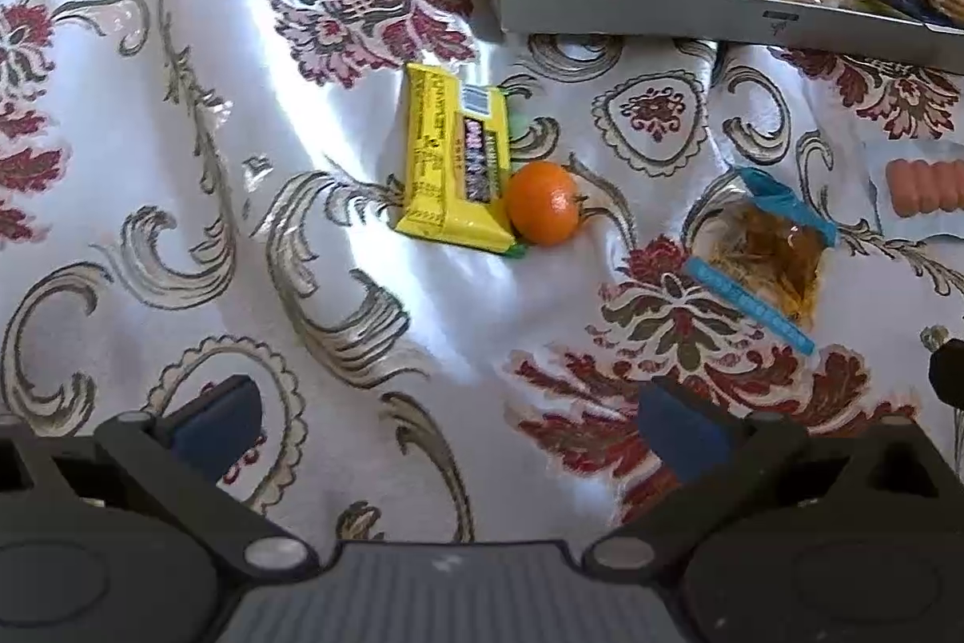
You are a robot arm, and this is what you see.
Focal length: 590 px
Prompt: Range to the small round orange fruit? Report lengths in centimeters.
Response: 25.6

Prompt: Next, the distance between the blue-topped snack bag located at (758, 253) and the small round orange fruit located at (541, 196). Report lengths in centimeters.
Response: 10.6

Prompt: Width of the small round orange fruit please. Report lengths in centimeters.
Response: 3.2

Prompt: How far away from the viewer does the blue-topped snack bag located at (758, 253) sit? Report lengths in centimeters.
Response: 24.8

